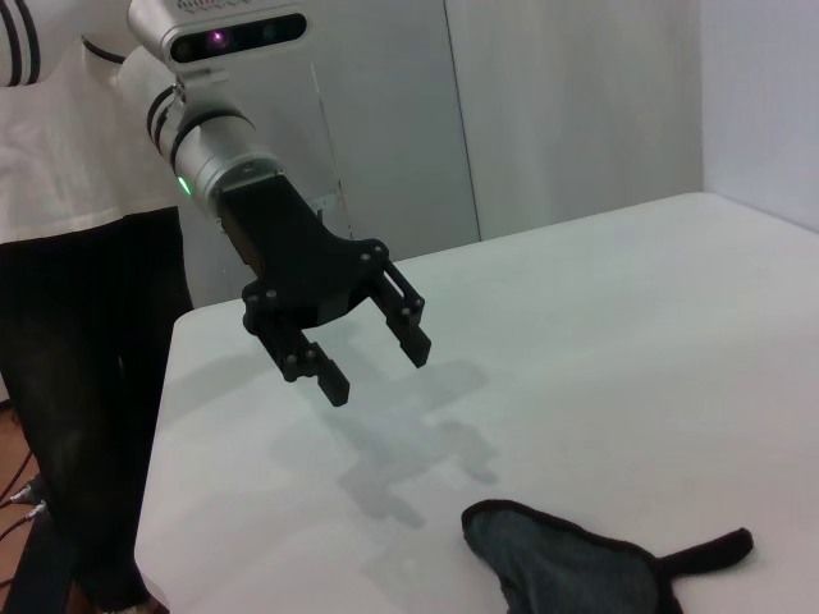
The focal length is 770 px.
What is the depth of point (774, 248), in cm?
70.1
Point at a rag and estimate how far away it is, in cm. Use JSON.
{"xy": [576, 568], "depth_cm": 37.4}
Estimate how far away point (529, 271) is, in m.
0.73
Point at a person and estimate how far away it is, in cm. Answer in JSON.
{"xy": [77, 256], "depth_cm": 113.1}
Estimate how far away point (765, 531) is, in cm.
38.8
